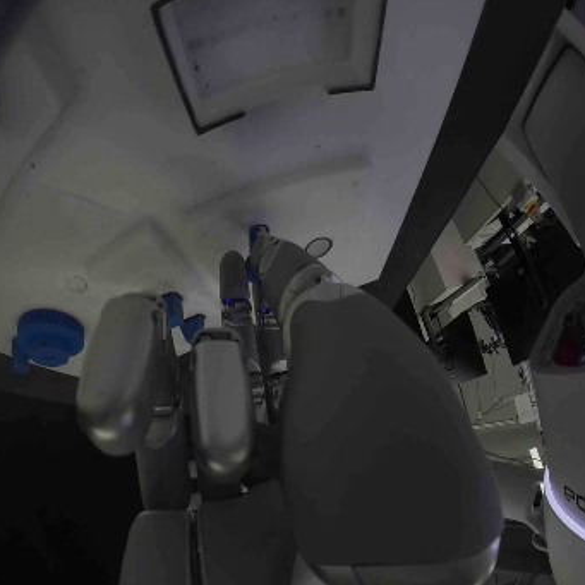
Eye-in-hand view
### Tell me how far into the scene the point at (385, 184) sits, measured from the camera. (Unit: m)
~0.149 meters

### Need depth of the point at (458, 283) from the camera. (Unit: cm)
~129.2 centimeters

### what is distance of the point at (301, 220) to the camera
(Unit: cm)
~14.8 centimeters

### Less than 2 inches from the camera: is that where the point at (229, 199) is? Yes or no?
No

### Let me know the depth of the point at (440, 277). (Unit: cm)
~129.3 centimeters

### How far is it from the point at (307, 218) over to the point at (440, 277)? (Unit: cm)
~147.0 centimeters

